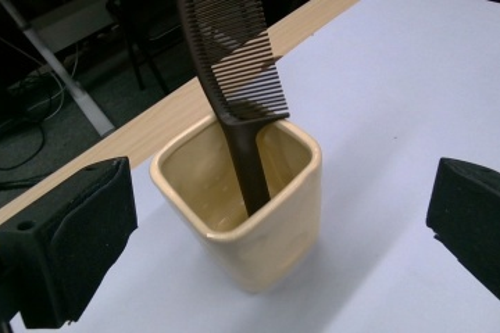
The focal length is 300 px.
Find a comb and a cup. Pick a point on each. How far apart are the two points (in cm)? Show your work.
Comb: pixel (224, 24), depth ≈ 16.7 cm
Cup: pixel (256, 244), depth ≈ 16.1 cm
Offset in the image plane ≈ 12.2 cm
Depth offset = 16.7 - 16.1 = 0.6 cm
Total distance = √(offset in the image plane² + depth offset²) = √(12.2² + 0.6²) = 12.2 cm
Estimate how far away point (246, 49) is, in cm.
17.2
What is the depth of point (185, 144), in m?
0.192
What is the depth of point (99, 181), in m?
0.077
